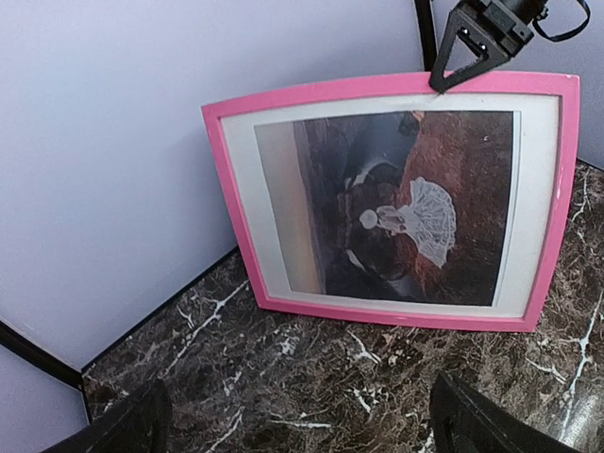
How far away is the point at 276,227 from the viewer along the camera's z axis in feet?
1.439

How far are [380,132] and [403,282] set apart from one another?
194mm

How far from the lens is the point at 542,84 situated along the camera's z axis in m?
0.225

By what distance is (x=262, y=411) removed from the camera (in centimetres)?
41.0

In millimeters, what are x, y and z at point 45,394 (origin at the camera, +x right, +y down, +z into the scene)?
(-482, 325, 441)

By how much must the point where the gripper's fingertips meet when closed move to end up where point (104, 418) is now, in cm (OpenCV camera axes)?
(-5.1, -0.5, -2.9)

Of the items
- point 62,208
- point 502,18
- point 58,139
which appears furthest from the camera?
point 62,208

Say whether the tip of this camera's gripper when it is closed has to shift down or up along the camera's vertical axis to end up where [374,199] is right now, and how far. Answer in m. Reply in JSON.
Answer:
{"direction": "up", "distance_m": 0.086}

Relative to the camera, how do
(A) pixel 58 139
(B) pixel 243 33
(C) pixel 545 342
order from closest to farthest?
1. (C) pixel 545 342
2. (A) pixel 58 139
3. (B) pixel 243 33

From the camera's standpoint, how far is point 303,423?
0.382 m

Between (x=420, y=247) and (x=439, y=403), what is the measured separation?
0.997 feet

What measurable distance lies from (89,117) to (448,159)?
1.619ft

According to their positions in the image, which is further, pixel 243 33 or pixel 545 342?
pixel 243 33

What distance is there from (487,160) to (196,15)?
0.469 m

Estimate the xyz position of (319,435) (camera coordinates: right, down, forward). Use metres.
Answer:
(0.034, 0.273, 0.364)

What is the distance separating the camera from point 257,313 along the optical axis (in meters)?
0.532

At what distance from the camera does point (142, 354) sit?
1.761 feet

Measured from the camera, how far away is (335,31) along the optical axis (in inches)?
23.12

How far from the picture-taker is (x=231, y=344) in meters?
0.502

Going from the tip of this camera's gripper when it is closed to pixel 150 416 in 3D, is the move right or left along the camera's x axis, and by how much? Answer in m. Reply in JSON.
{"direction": "left", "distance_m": 0.044}

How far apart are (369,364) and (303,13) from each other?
618 mm

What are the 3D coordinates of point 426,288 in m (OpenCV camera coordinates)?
(0.171, 0.079, 0.391)

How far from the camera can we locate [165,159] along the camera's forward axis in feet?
1.689

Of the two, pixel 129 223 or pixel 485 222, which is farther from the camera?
pixel 129 223

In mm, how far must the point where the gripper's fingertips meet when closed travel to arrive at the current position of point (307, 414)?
357

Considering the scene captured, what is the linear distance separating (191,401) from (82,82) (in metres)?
0.518

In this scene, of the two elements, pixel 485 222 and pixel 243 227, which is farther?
pixel 243 227
